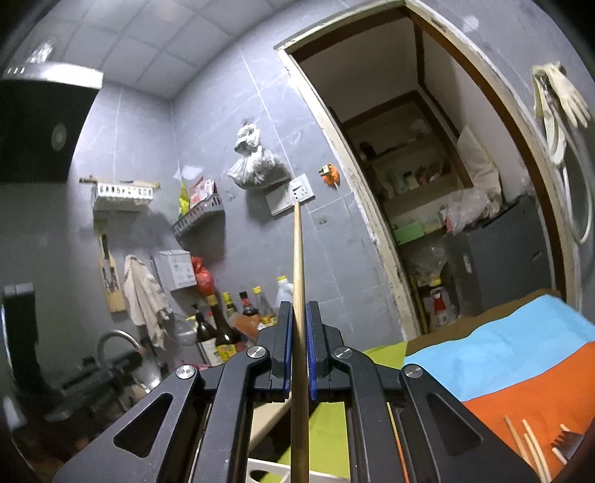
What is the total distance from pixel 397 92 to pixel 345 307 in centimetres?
196.7

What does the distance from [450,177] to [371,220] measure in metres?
1.45

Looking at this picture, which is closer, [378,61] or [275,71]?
[275,71]

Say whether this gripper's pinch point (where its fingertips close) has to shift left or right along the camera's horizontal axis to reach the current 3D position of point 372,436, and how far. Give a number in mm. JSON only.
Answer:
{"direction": "right", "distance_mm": 18}

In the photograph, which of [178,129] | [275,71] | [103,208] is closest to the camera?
[103,208]

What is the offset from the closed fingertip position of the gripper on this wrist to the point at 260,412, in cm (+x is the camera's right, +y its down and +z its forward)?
(-7.1, 29.8, 24.5)

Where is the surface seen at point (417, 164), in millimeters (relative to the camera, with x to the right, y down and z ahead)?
(1052, -719, 1677)

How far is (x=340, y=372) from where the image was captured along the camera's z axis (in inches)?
2.87

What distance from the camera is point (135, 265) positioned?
694 millimetres

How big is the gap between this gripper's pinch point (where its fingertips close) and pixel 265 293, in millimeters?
743

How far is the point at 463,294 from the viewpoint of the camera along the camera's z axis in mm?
1083

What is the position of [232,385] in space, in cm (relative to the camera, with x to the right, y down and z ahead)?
(-2.0, 4.3, 6.1)

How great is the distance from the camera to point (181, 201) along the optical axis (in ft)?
2.95

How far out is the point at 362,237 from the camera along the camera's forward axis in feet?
2.26

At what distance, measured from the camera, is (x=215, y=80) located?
0.94m

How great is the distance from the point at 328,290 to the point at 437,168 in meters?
1.60

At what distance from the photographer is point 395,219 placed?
1.82 m

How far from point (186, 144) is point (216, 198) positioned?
45.9 cm

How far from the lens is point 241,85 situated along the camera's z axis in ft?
2.81

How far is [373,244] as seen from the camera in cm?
67.5

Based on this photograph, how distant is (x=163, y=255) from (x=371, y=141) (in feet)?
6.16

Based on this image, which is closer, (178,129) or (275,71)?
(275,71)

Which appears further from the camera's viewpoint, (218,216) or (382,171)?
(382,171)

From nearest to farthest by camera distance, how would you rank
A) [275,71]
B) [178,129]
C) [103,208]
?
[103,208], [275,71], [178,129]

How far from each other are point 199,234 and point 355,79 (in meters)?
1.76

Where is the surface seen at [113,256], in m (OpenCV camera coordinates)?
(-0.665, 0.029, 0.641)

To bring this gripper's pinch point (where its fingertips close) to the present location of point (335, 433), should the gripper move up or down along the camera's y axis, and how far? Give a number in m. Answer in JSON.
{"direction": "down", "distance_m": 0.228}
